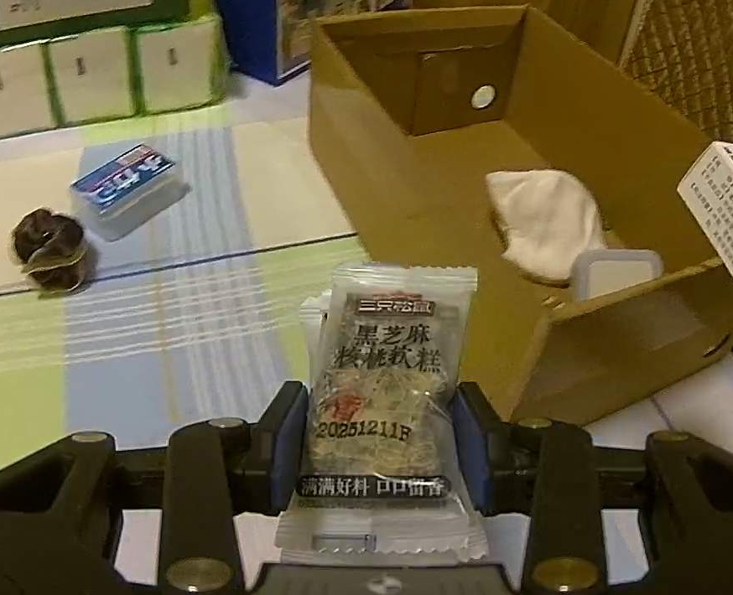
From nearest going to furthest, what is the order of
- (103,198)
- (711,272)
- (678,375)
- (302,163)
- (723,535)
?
1. (723,535)
2. (711,272)
3. (678,375)
4. (103,198)
5. (302,163)

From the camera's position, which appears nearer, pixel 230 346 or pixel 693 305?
pixel 693 305

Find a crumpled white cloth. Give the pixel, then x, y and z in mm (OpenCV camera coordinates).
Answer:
[547, 223], at (136, -55, 457)

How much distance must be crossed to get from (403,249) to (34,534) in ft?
1.14

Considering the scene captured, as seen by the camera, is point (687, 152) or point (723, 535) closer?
point (723, 535)

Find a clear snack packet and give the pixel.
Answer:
(383, 382)

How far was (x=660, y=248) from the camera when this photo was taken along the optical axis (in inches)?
18.16

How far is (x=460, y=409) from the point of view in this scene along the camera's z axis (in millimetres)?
138

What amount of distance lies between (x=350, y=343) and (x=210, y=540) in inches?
3.54

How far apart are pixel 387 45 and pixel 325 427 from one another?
439 mm

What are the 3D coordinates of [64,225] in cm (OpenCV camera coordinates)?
(-22.4, -5.0, 42.3)

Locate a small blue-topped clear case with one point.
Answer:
(131, 189)

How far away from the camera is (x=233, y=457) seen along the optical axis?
106 mm

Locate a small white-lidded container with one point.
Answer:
(614,272)

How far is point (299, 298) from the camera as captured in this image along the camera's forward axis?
0.45 metres

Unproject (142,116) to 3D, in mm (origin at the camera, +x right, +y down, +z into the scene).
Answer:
(-229, -179, 588)

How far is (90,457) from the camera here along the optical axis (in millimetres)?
90

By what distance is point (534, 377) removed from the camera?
29.4 cm

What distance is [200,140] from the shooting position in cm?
56.6

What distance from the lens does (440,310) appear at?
164 millimetres

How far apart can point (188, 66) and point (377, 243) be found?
28.6 cm
